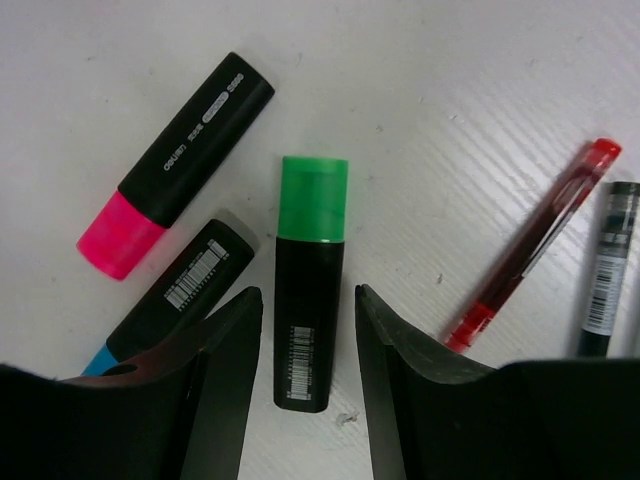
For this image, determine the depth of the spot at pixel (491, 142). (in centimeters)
15.4 centimeters
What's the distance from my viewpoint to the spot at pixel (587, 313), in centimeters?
15.3 centimeters
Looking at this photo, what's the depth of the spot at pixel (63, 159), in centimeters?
17.6 centimeters
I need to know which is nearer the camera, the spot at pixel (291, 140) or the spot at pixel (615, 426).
The spot at pixel (615, 426)
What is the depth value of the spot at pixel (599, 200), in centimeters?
15.1 centimeters
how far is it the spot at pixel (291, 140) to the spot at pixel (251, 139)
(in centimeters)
1.7 centimeters
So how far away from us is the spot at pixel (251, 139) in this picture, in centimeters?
16.5 centimeters
